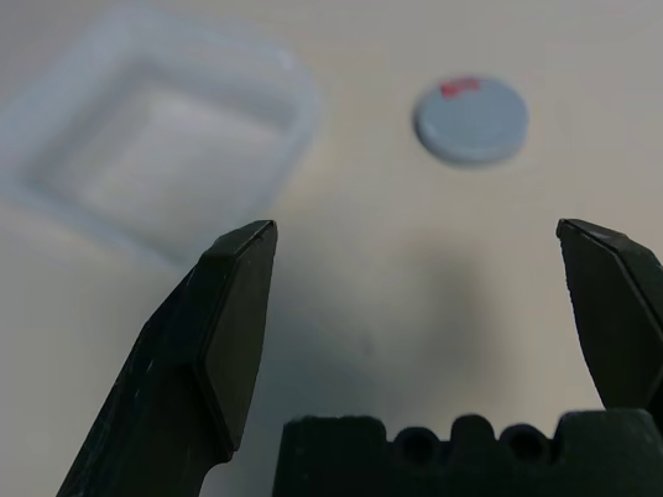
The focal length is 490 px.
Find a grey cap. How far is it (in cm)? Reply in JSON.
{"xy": [470, 119], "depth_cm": 23.4}
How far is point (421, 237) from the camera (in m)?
0.208
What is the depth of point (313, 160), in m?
0.236
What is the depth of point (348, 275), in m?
0.203
